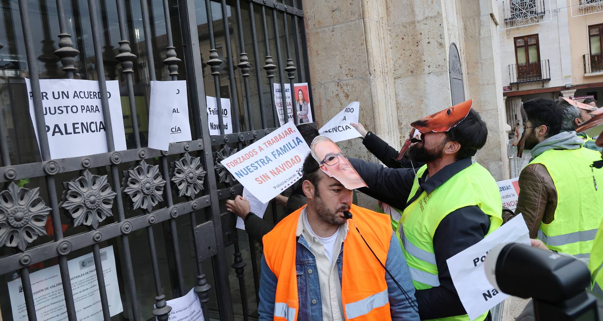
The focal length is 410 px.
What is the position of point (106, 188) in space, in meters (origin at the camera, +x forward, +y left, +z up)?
(1.95, 0.93, -0.13)

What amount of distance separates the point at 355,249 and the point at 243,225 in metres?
1.00

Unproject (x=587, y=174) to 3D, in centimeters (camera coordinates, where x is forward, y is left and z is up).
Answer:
(300, -208, -11)

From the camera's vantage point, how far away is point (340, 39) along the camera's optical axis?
3805 millimetres

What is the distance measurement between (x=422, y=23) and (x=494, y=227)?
2.70 m

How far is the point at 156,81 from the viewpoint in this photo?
2213 millimetres

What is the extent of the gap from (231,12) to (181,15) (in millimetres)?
1378

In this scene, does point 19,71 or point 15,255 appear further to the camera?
point 19,71

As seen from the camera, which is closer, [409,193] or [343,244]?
[343,244]

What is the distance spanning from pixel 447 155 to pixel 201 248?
5.15 ft

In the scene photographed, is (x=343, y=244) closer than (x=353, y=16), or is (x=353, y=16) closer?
(x=343, y=244)

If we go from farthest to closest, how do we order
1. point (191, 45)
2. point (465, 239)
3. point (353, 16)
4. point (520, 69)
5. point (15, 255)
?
point (520, 69) > point (353, 16) > point (191, 45) > point (465, 239) > point (15, 255)

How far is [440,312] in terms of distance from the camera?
215 cm

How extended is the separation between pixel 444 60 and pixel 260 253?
2612 mm

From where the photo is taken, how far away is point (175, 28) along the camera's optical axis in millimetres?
3457

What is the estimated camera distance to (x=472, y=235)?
2.04 metres

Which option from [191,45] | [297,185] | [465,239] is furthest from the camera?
[297,185]

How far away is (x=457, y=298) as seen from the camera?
82.1 inches

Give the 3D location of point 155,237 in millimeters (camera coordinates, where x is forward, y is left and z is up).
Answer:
(3975, 1404, -741)

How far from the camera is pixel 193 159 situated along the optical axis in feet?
8.07

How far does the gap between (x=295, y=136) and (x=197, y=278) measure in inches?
43.7

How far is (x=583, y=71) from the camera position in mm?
24641

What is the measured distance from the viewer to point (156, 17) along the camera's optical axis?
3342 millimetres
